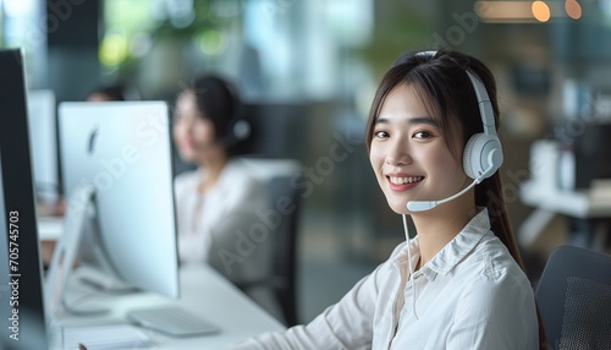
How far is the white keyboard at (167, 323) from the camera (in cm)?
279.0
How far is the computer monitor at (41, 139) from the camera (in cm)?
410.7
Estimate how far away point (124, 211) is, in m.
2.759
